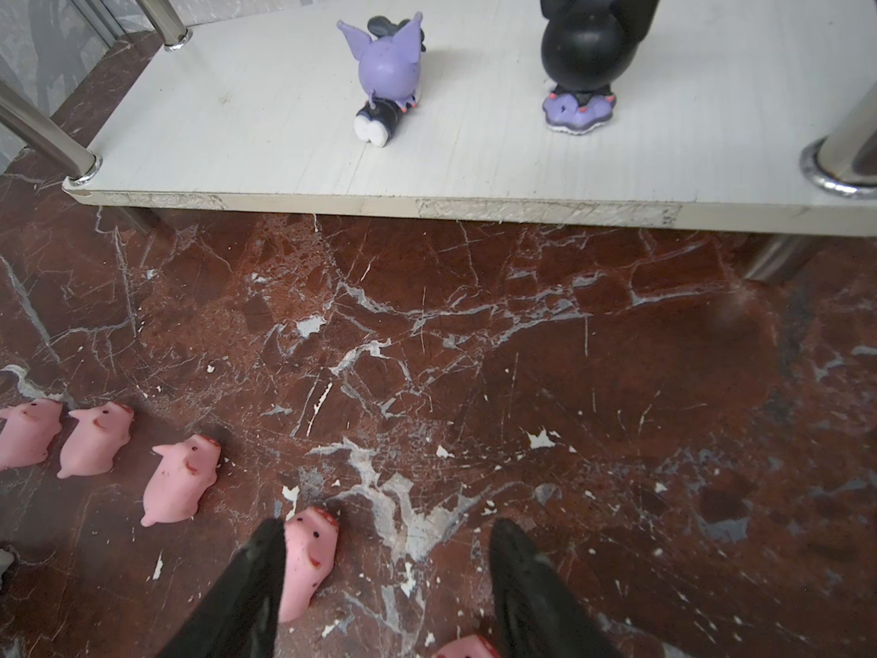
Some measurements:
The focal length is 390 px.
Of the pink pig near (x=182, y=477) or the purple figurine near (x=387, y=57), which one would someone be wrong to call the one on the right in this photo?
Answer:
The pink pig
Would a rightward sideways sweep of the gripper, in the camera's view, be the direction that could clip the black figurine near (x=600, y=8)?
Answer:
Yes
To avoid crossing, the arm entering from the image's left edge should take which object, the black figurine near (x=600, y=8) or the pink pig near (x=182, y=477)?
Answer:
The pink pig
